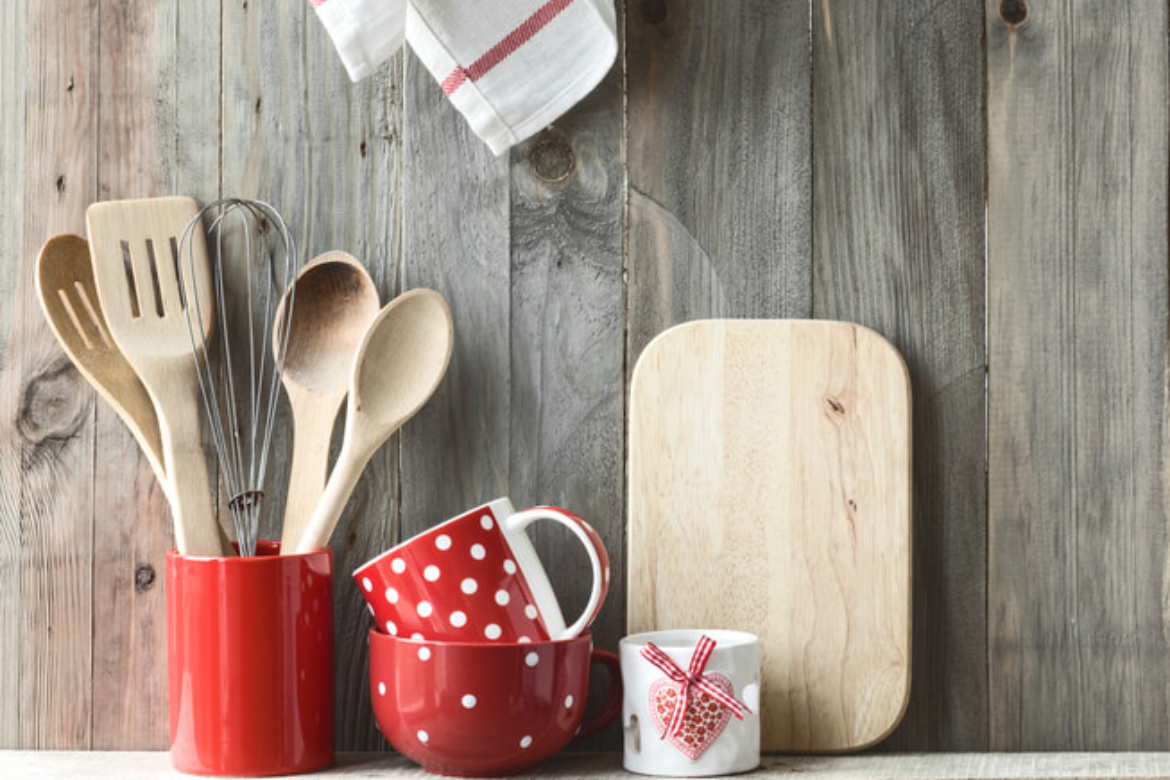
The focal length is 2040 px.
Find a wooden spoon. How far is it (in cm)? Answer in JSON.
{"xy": [318, 370], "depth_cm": 119.5}
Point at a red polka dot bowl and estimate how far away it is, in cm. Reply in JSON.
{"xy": [486, 700], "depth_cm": 109.3}
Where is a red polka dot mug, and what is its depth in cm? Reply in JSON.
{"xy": [479, 580], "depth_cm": 111.2}
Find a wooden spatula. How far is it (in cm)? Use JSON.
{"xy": [160, 339], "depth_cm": 117.9}
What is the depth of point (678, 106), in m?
1.216
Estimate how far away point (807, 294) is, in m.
1.213
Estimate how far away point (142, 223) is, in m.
1.198
